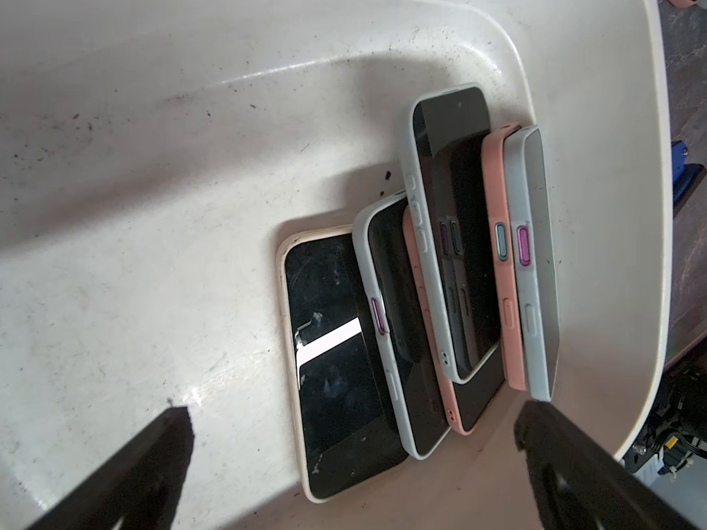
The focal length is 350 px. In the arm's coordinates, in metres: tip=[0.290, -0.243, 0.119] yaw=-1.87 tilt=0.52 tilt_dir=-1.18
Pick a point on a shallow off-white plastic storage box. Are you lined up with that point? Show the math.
Shallow off-white plastic storage box: pixel (140, 90)
Where the gripper would land: (285, 303)
Offset right in the picture ≈ -0.058 m
Offset up in the picture ≈ 0.095 m
Picture right, in the arm's axes = (cos(yaw), sin(yaw)) = (cos(-1.87), sin(-1.87)) = (-0.295, -0.956)
Picture up, in the arm's axes = (-sin(yaw), cos(yaw)) = (0.956, -0.295)
Move = offset right × picture right + offset up × picture up = -0.058 × (-0.295, -0.956) + 0.095 × (0.956, -0.295) = (0.108, 0.027) m
Goal = tip + move = (0.290, -0.243) + (0.108, 0.027) = (0.398, -0.216) m
Distance to move = √(0.108² + 0.027²) = 0.111 m
Lined up (within 0.02 m)? 0.111 ≥ 0.02, so no
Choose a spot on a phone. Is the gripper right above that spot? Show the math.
Phone: pixel (349, 447)
Where the gripper would land: (285, 303)
Offset right in the picture ≈ 0.036 m
Offset up in the picture ≈ -0.093 m
Picture right, in the arm's axes = (cos(yaw), sin(yaw)) = (cos(-1.87), sin(-1.87)) = (-0.295, -0.956)
Picture up, in the arm's axes = (-sin(yaw), cos(yaw)) = (0.956, -0.295)
Move = offset right × picture right + offset up × picture up = 0.036 × (-0.295, -0.956) + (-0.093) × (0.956, -0.295) = (-0.100, -0.007) m
Goal = tip + move = (0.290, -0.243) + (-0.100, -0.007) = (0.190, -0.250) m
Distance to move = √((-0.100)² + (-0.007)²) = 0.100 m
Lined up (within 0.02 m)? 0.100 ≥ 0.02, so no
